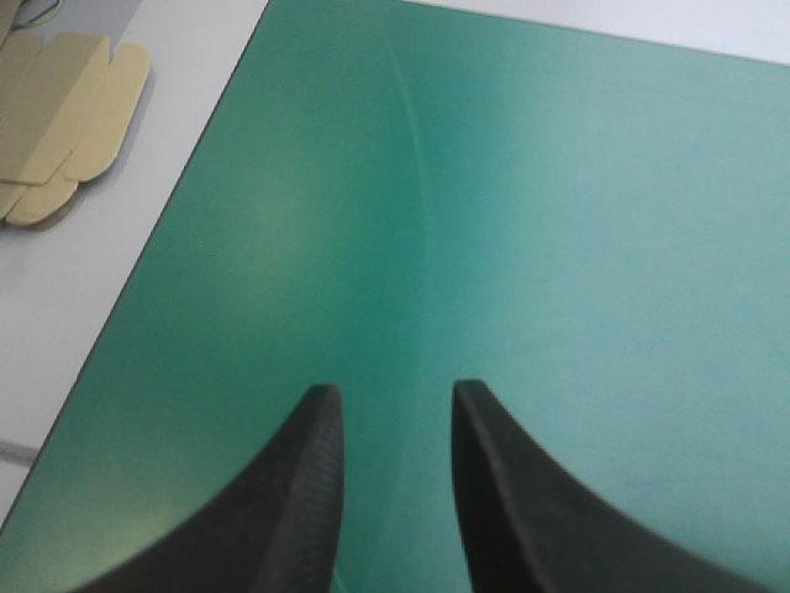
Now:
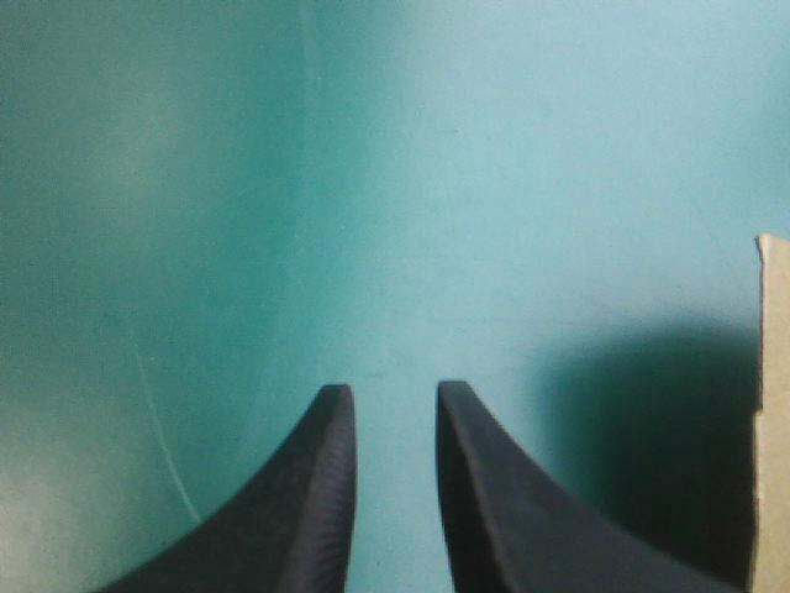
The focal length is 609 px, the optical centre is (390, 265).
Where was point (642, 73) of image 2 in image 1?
[721, 228]
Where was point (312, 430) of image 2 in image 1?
on the gripper
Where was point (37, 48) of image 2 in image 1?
[241, 231]
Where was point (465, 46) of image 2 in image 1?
[560, 211]
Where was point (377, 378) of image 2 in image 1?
hidden
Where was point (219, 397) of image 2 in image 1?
[364, 503]
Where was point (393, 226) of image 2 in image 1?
[499, 365]
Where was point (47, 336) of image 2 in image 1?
[245, 448]
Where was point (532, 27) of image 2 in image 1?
[618, 192]
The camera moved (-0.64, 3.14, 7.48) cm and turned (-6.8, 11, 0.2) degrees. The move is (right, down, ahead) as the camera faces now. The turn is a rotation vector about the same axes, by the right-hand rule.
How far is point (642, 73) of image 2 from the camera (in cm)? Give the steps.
Match in image 1: (721, 228)
Lens distortion: small
Without the rotation = (721, 228) rotated by (6.8, -11, -0.2) degrees = (585, 159)
Disparity in y = 159 - 73 = 86 px
Pixels from centre = 159 - 265 = -106 px
Depth = (focal length × move down - pixels from centre × move ahead) / disparity = (609 × 3.14 - (-106) × 7.48) / 86 = (1912.26 - (-792.88)) / 86 = 2705.14 / 86 = 31.5 cm
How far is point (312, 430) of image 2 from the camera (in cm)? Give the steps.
Match in image 1: it moves with the camera, so can't triangulate
Depth ≈ 9.6 cm
